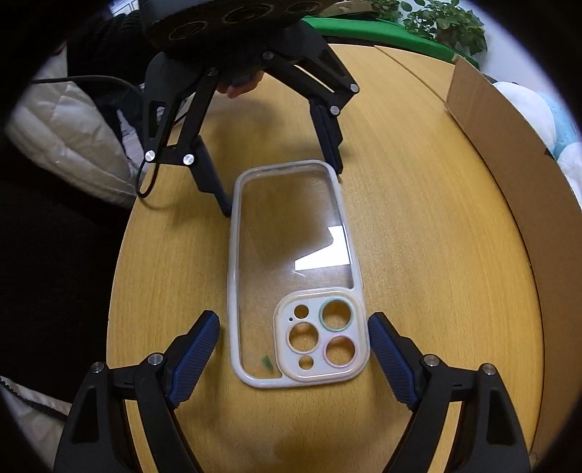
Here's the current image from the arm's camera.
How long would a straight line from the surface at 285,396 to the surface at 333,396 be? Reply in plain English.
Around 1.1 inches, point to point.
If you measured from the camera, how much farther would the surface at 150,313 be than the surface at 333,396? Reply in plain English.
1.1 inches behind.
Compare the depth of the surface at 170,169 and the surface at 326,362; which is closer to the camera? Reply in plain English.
Should be the surface at 326,362.
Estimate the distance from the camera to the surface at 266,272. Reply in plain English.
It's 5.6 inches away.
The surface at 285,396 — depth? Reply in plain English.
Looks like 4.3 inches.
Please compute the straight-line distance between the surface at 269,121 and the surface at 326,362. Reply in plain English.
Around 8.9 inches.
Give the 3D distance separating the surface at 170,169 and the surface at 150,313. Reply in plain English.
Somewhere around 5.7 inches.
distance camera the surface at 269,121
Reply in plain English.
The depth is 8.2 inches.
